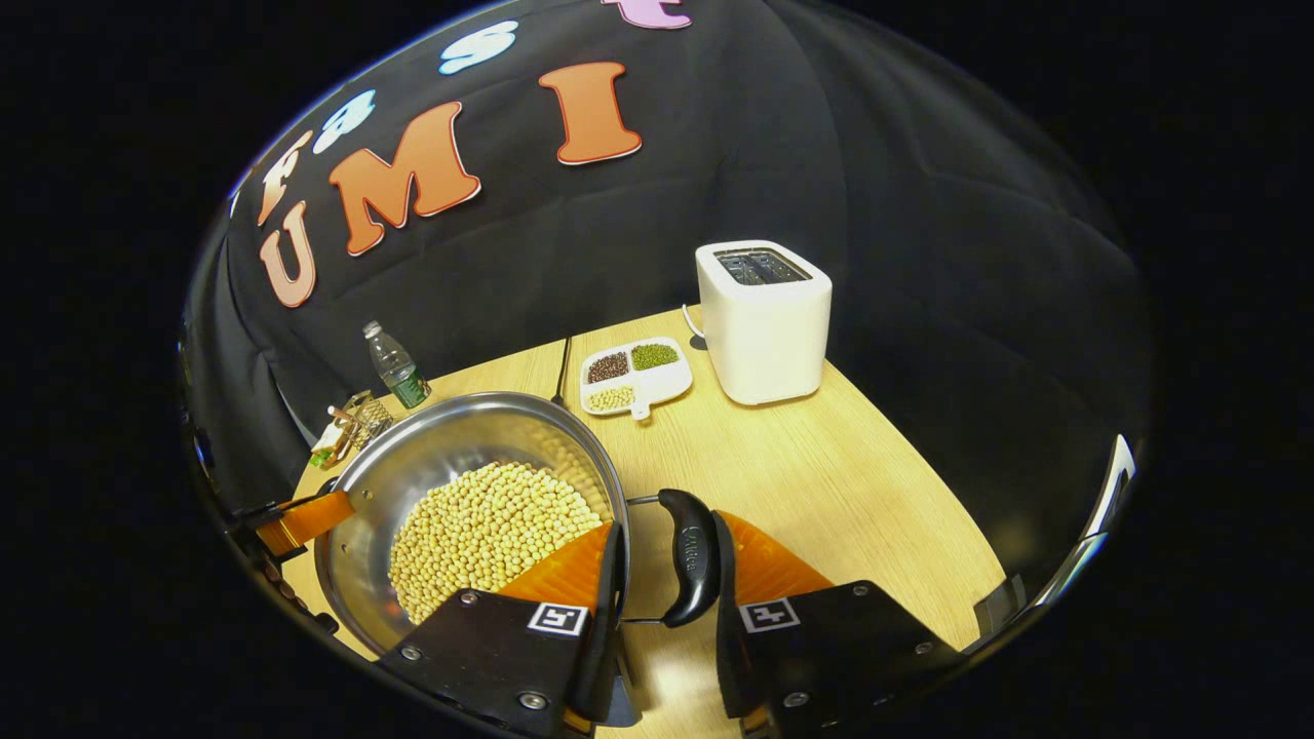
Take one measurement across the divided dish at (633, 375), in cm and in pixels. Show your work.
Real size ≈ 15.6 cm
Edge pixels: (579, 395), (689, 368)
Size in the image = √((689 - 579)² + (395 - 368)²) = 113 px
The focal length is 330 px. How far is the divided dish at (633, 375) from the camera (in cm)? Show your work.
Depth = focal length × real size / size in the image = 330 × 15.6 / 113 = 45.6 cm
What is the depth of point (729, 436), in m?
0.34
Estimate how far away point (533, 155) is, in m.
0.43
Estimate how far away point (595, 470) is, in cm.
18.4
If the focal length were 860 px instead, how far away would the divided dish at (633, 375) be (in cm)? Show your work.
Depth = focal length × real size / size in the image = 860 × 15.6 / 113 = 118.7 cm
